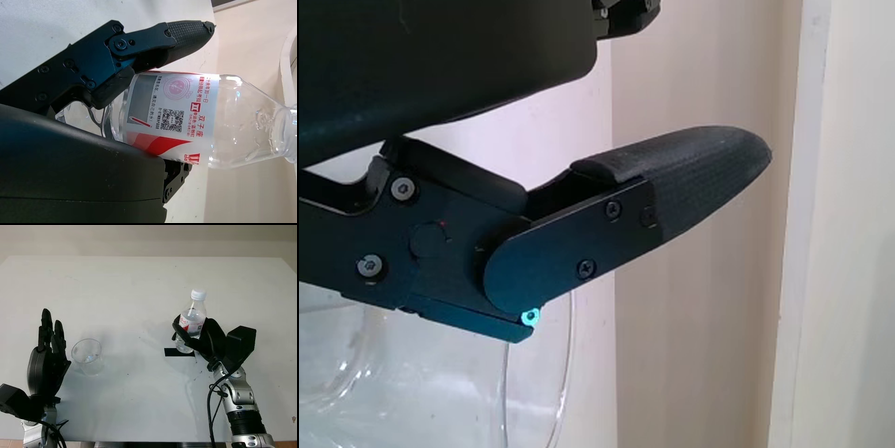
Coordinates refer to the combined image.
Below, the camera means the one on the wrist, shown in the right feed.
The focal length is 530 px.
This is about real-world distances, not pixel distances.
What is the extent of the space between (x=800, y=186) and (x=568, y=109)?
193 millimetres

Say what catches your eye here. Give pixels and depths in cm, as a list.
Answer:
- cup (386, 390): 17.7 cm

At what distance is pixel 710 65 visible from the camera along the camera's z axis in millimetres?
516

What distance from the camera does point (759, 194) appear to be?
53.8cm

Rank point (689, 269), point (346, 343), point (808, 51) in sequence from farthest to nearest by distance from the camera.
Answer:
point (689, 269), point (808, 51), point (346, 343)

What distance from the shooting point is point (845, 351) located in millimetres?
557

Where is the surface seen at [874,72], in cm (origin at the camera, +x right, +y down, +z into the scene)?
(25.0, -13.8, 49.4)

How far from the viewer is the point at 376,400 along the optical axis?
6.98 inches

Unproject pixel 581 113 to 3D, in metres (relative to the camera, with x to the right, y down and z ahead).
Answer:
(-0.013, -0.091, 0.433)

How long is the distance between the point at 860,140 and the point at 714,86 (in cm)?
14.2

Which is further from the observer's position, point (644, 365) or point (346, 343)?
point (644, 365)

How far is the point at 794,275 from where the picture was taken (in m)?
0.449

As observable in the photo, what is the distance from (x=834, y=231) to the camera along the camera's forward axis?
1.755 ft

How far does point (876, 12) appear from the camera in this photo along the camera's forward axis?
0.481 m

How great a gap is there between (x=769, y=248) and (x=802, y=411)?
172 millimetres

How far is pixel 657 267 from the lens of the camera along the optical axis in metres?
0.577

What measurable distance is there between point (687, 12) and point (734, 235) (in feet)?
0.734
